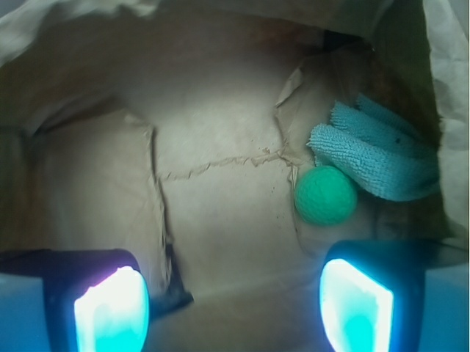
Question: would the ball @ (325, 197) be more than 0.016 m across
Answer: Yes.

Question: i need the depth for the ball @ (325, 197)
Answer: 14.9 cm.

